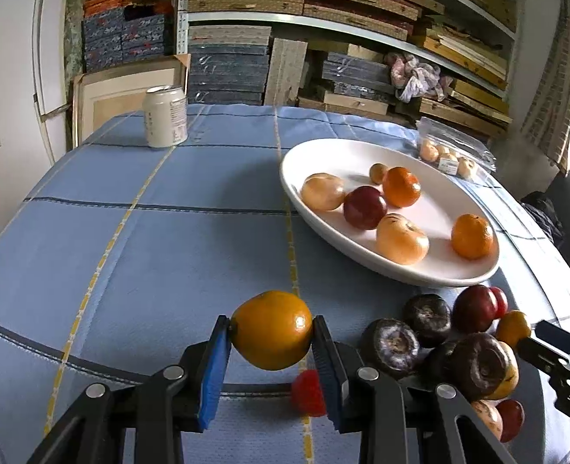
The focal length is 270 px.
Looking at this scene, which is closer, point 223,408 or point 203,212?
point 223,408

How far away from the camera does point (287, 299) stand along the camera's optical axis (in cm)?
11.7

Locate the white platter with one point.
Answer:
[357, 238]

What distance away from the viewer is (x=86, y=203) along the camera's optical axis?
0.236m

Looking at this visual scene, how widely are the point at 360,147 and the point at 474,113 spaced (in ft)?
4.664

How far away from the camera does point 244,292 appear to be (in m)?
0.187

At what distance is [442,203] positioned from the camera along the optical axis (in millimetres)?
319

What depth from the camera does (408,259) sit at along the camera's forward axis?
198 millimetres

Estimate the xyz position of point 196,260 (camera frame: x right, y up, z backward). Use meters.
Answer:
(-0.071, -0.022, -0.203)

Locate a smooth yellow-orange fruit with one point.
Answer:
(271,330)

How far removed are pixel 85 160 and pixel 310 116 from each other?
0.450 metres

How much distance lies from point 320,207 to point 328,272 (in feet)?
0.201

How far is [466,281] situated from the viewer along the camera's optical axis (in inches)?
6.65

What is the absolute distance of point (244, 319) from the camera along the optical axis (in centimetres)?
10.9

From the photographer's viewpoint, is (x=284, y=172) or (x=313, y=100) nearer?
(x=284, y=172)

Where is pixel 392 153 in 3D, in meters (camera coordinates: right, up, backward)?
(0.159, 0.118, -0.364)

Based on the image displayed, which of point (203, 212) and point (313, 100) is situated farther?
point (313, 100)

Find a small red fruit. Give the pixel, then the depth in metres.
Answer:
(307, 393), 0.118 metres

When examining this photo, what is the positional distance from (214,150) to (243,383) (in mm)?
318

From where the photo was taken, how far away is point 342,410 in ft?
0.213
